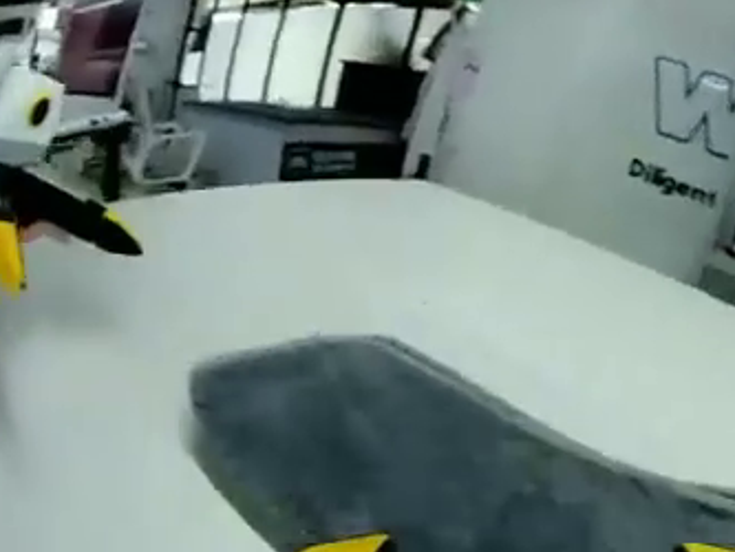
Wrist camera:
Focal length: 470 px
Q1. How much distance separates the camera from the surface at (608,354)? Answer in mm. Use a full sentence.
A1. The surface at (608,354) has a depth from the camera of 424 mm.

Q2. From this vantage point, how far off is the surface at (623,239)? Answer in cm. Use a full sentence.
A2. Seen from the camera, the surface at (623,239) lies at a depth of 227.3 cm.

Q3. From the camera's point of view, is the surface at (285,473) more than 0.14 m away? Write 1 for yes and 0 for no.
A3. 1

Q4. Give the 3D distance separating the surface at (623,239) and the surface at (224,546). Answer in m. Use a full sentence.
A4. The surface at (623,239) and the surface at (224,546) are 2.560 m apart.

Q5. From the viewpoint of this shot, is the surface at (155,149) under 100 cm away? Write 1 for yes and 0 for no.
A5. 0

